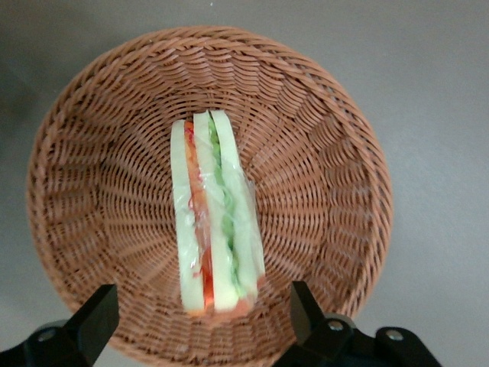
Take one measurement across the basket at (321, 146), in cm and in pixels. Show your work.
Physical span ≈ 28.8 cm
Edge pixels: (27, 196), (391, 196)
Apparent span = 391 - 27 = 364 px
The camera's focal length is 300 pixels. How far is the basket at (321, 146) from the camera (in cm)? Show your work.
Distance = focal length · physical span / apparent span = 300 · 28.8 / 364 = 23.7 cm
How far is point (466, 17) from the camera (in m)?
0.24
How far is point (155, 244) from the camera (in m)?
0.28
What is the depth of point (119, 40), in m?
0.26
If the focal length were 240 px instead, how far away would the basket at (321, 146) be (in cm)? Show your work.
Distance = focal length · physical span / apparent span = 240 · 28.8 / 364 = 19.0 cm
